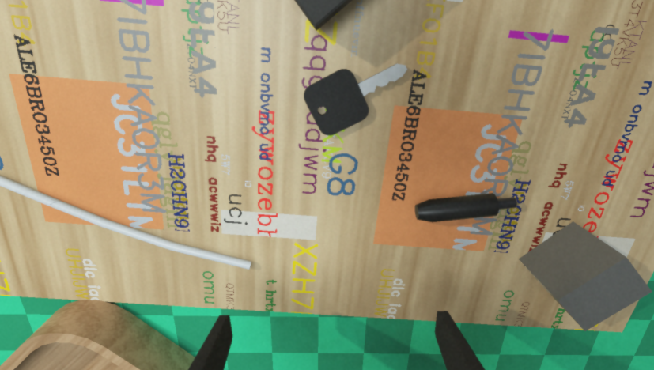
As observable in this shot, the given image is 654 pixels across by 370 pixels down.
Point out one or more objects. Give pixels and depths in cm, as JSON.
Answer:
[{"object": "key", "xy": [345, 97], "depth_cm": 15.2}, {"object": "plug", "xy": [463, 207], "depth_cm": 16.4}, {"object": "block", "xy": [584, 275], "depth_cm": 15.5}]

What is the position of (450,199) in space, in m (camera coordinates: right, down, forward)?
(0.061, 0.007, 0.166)

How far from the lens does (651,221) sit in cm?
18.0

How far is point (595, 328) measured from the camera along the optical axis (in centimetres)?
20.7

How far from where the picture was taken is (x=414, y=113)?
0.518ft

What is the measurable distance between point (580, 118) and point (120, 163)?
223 mm

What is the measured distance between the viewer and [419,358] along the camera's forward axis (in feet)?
0.714

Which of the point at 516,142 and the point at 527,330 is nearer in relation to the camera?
the point at 516,142

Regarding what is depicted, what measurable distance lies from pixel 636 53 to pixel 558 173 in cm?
6.0

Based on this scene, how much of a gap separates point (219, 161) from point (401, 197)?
0.094 metres

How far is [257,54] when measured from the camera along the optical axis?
14.8cm

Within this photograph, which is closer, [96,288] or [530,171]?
[530,171]

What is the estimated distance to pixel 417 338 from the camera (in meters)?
0.211

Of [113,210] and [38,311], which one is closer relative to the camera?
[113,210]

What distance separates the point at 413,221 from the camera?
7.04 inches

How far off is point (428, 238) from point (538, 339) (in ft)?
0.357

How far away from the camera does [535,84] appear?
0.154 metres

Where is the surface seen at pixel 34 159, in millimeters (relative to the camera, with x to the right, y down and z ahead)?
(-143, -13, 164)
